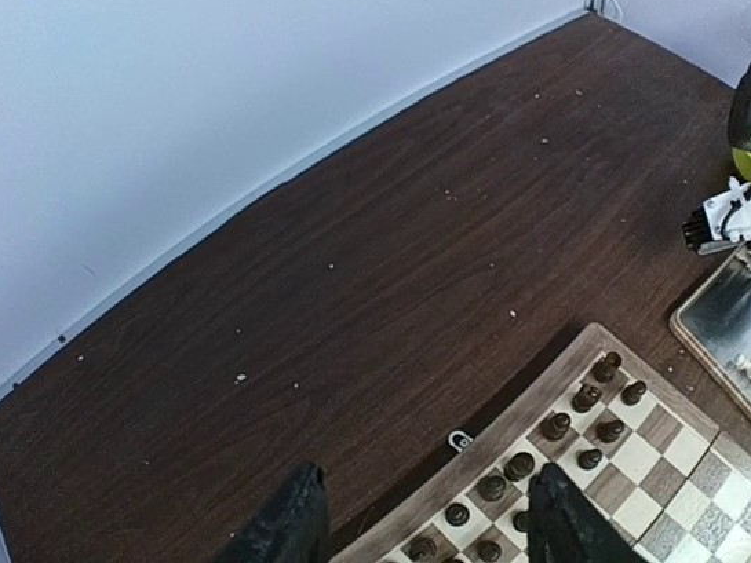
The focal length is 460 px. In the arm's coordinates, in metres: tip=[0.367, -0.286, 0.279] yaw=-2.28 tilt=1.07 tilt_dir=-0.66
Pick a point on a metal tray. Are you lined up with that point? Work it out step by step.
Metal tray: at (739, 311)
Going straight down, the gripper lands at: (456, 525)
Gap right in the picture ≈ 0.281 m
Gap up in the picture ≈ 0.164 m
Picture right, in the arm's axes = (cos(yaw), sin(yaw)) = (cos(-2.28), sin(-2.28)) = (-0.651, -0.759)
Picture up, in the arm's axes = (-sin(yaw), cos(yaw)) = (0.759, -0.651)
Move = gap right · picture right + gap up · picture up = 0.281 · (-0.651, -0.759) + 0.164 · (0.759, -0.651) = (-0.058, -0.320) m
Target = tip + move = (0.367, -0.286) + (-0.058, -0.320) = (0.309, -0.606) m
Length of the move = √((-0.058)² + (-0.320)²) = 0.325 m
Lined up (within 0.02 m)? 0.325 ≥ 0.02, so no
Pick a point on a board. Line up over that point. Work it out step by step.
Board: at (675, 486)
Going straight down, the gripper lands at: (456, 525)
Gap right in the picture ≈ 0.166 m
Gap up in the picture ≈ 0.013 m
Picture right, in the arm's axes = (cos(yaw), sin(yaw)) = (cos(-2.28), sin(-2.28)) = (-0.651, -0.759)
Picture up, in the arm's axes = (-sin(yaw), cos(yaw)) = (0.759, -0.651)
Move = gap right · picture right + gap up · picture up = 0.166 · (-0.651, -0.759) + 0.013 · (0.759, -0.651) = (-0.098, -0.134) m
Target = tip + move = (0.367, -0.286) + (-0.098, -0.134) = (0.269, -0.420) m
Length of the move = √((-0.098)² + (-0.134)²) = 0.166 m
Already lined up (within 0.02 m)? 0.166 ≥ 0.02, so no
